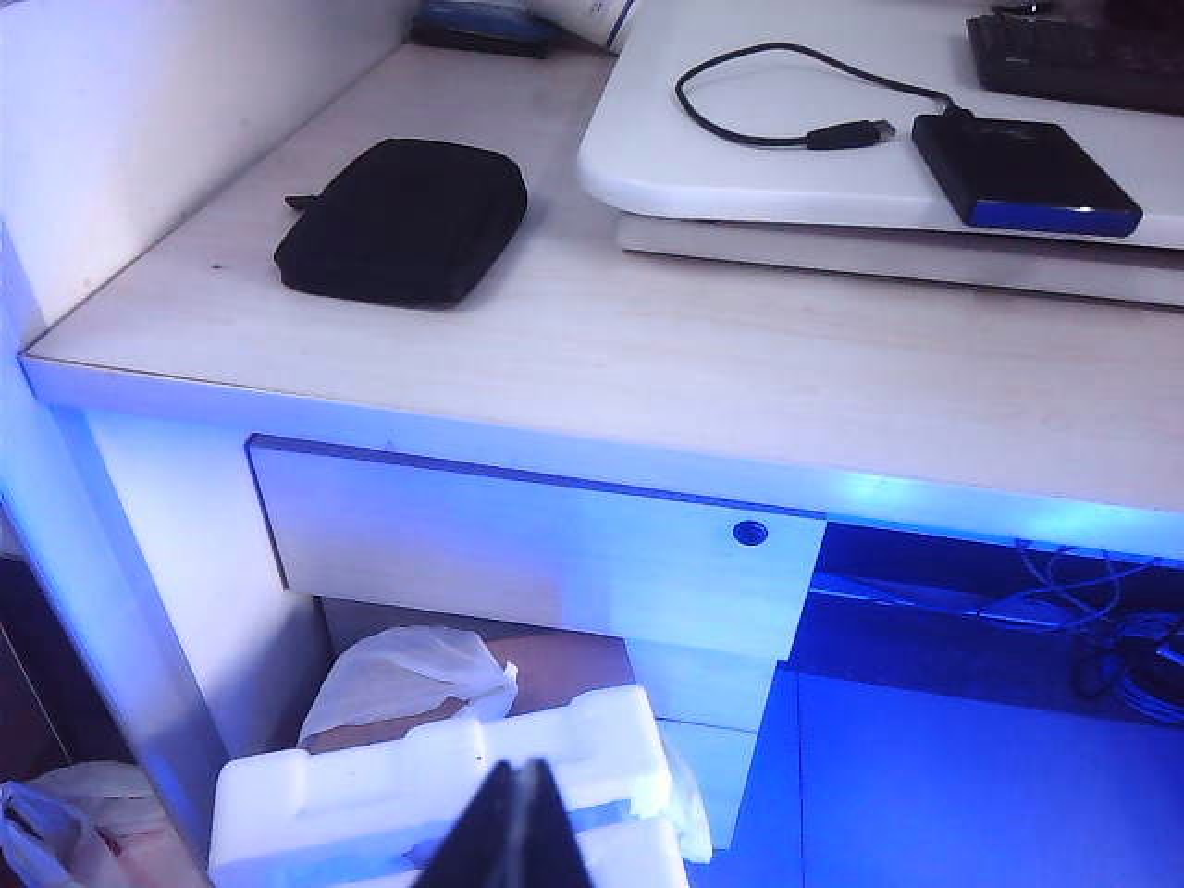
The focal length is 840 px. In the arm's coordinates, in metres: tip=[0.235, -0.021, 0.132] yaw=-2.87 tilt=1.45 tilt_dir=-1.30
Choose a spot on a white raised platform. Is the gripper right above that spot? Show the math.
White raised platform: pixel (777, 178)
Where the gripper would land: below the picture
Gap right in the picture ≈ 0.092 m
Gap up in the picture ≈ 0.373 m
Picture right, in the arm's axes = (cos(yaw), sin(yaw)) = (cos(-2.87), sin(-2.87)) = (-0.963, -0.268)
Picture up, in the arm's axes = (-sin(yaw), cos(yaw)) = (0.268, -0.963)
Move = gap right * picture right + gap up * picture up = 0.092 * (-0.963, -0.268) + 0.373 * (0.268, -0.963) = (0.011, -0.384) m
Target = tip + move = (0.235, -0.021) + (0.011, -0.384) = (0.246, -0.405) m
Distance to move = sqrt(0.011^2 + (-0.384)^2) = 0.384 m
Lined up (within 0.02 m)? 0.384 >= 0.02, so no
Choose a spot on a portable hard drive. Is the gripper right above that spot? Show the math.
Portable hard drive: pixel (1023, 174)
Where the gripper would land: below the picture
Gap right in the picture ≈ 0.208 m
Gap up in the picture ≈ 0.358 m
Picture right, in the arm's axes = (cos(yaw), sin(yaw)) = (cos(-2.87), sin(-2.87)) = (-0.963, -0.268)
Picture up, in the arm's axes = (-sin(yaw), cos(yaw)) = (0.268, -0.963)
Move = gap right * picture right + gap up * picture up = 0.208 * (-0.963, -0.268) + 0.358 * (0.268, -0.963) = (-0.104, -0.400) m
Target = tip + move = (0.235, -0.021) + (-0.104, -0.400) = (0.131, -0.421) m
Distance to move = sqrt((-0.104)^2 + (-0.400)^2) = 0.413 m
Lined up (within 0.02 m)? 0.413 >= 0.02, so no
